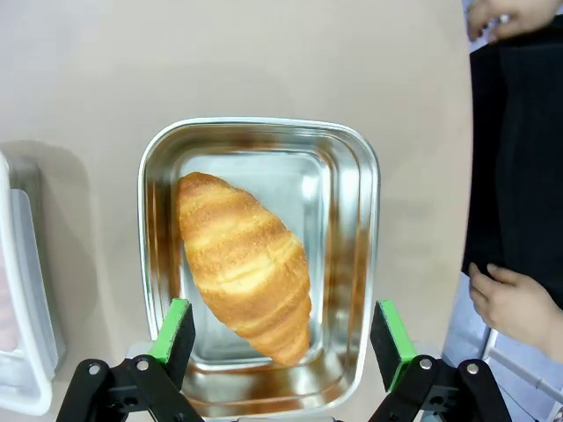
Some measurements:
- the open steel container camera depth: 17.8cm.
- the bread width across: 6.6cm.
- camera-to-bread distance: 16.9cm.
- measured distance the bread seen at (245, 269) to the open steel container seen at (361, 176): 8.4cm.
